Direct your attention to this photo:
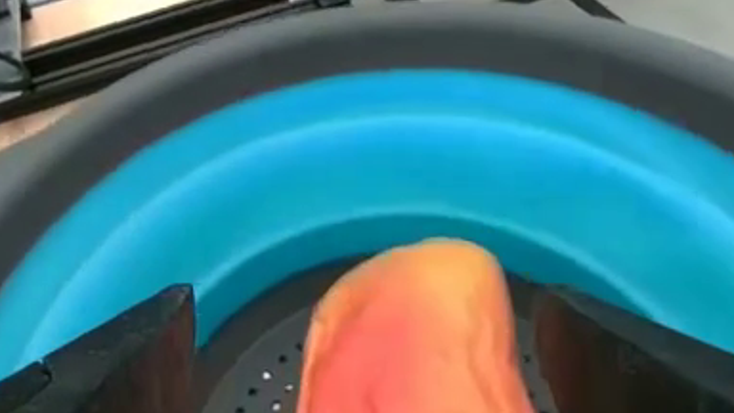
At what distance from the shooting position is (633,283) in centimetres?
16.0

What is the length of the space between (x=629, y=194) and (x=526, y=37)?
46 millimetres

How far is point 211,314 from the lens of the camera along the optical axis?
0.571 feet

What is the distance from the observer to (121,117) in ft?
0.49

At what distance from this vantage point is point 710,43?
1976 millimetres

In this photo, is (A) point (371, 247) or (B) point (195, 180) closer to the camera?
(B) point (195, 180)

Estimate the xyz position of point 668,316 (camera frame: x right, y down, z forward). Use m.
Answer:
(0.071, 0.026, 0.154)

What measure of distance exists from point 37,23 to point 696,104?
0.64 metres

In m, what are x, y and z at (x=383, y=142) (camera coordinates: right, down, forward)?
(0.004, -0.018, 0.175)

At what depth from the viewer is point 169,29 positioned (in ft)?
1.86

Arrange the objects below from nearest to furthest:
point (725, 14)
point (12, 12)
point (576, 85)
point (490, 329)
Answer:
point (490, 329) → point (576, 85) → point (12, 12) → point (725, 14)

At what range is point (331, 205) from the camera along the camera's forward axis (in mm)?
180

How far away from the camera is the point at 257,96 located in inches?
6.53

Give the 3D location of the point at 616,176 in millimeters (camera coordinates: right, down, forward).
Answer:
(61, -7, 159)

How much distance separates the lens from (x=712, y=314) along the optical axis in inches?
5.77

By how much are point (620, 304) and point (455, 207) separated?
0.159ft

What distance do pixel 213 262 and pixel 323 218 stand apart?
34 mm

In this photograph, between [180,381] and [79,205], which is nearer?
[180,381]

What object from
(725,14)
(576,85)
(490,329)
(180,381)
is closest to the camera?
(180,381)

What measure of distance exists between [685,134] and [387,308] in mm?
78

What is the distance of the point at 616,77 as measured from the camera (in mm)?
150

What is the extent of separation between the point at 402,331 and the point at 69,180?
0.09m
